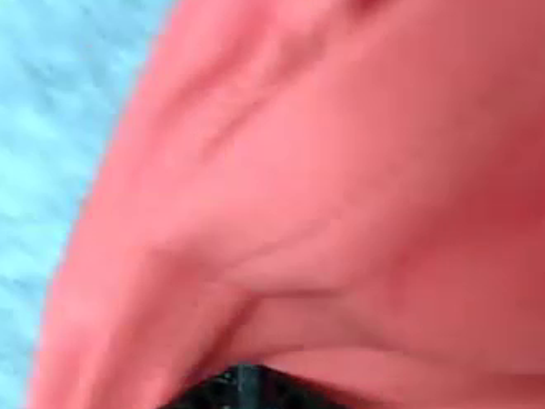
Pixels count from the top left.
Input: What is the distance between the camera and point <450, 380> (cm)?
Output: The camera is 11.9 cm from point <450, 380>.
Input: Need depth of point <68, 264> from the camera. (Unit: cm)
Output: That's 10.8 cm.
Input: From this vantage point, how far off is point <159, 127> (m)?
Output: The camera is 0.101 m from point <159, 127>.
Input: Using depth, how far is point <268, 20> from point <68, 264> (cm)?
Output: roughly 4.5 cm
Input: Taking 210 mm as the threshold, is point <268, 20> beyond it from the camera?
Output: no
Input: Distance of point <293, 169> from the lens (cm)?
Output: Maybe 10.1 cm.
